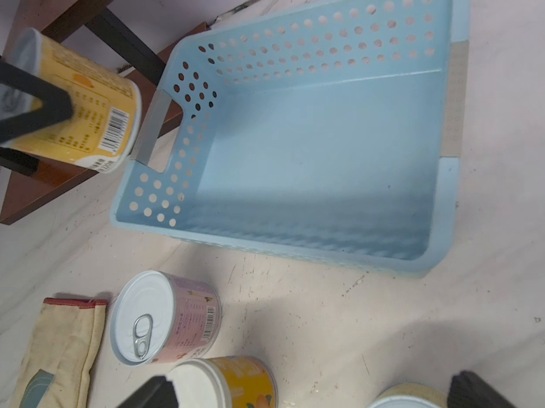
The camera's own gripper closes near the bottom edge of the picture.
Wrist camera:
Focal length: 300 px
I need to move sideways to line up with the light blue basket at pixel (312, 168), and the move is 0.1 centimeters to the right.
Only counting the approach direction, the light blue basket is forward of the fingertip plane by 23.9 centimeters.
